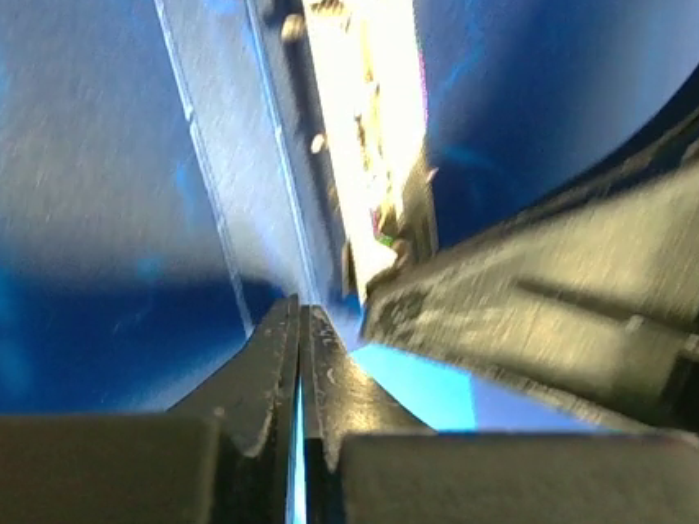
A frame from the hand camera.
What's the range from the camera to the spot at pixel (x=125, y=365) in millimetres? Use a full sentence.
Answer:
The distance between the lens and the spot at pixel (x=125, y=365) is 133 mm.
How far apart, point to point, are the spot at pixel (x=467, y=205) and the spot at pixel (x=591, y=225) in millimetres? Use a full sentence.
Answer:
From the spot at pixel (x=467, y=205) to the spot at pixel (x=591, y=225) it is 43 mm.
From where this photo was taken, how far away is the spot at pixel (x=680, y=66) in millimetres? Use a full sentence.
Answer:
Along the camera's viewing axis, the spot at pixel (x=680, y=66) is 204 mm out.
